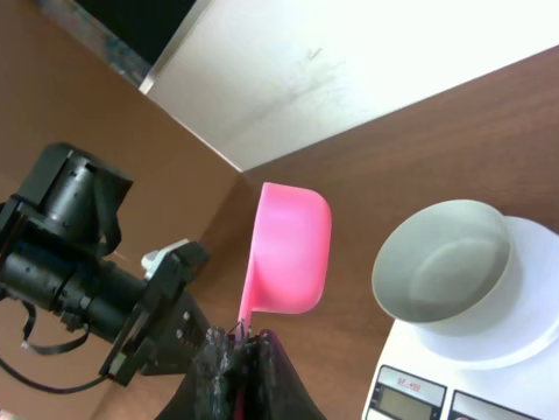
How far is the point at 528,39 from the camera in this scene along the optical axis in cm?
51.8

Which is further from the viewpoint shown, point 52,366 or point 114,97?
point 114,97

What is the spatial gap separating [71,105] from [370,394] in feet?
3.04

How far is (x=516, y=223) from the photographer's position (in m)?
0.34

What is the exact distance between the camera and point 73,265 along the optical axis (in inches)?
11.03

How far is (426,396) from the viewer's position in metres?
0.32

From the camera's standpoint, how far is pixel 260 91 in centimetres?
83.1

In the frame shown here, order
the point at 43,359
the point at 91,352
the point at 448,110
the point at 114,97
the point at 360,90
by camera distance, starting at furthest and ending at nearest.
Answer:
the point at 114,97, the point at 91,352, the point at 43,359, the point at 360,90, the point at 448,110

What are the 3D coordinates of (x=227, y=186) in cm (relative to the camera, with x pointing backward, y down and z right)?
(-112.9, -7.2, -15.7)

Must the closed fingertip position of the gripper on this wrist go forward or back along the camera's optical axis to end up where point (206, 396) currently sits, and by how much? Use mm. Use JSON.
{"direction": "back", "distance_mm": 34}

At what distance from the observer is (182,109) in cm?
102.3

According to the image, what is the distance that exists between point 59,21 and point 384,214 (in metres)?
0.97

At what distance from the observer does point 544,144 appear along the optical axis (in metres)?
0.43

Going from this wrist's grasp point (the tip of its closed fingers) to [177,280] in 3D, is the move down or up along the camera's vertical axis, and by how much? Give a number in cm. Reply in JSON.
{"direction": "down", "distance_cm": 2.2}

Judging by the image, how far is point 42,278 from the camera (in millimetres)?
269

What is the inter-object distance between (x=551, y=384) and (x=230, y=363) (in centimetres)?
28.8

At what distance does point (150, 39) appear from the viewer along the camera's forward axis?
987 millimetres

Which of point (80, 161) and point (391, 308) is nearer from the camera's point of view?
point (80, 161)

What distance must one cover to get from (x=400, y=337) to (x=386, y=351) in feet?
0.06

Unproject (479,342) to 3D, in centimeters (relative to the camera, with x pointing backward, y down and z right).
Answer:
(-30.2, 10.2, 15.3)

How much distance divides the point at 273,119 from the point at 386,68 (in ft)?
1.01

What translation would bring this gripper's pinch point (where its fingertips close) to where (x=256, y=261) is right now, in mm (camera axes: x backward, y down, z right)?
(-17, -19, 1)

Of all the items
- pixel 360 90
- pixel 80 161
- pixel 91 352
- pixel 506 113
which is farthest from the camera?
pixel 91 352

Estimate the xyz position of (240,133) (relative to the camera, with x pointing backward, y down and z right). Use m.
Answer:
(-0.997, -0.202, -0.105)

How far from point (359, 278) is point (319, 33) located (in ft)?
1.37

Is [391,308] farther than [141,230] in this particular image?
No

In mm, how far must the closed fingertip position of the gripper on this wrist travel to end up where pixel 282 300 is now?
22
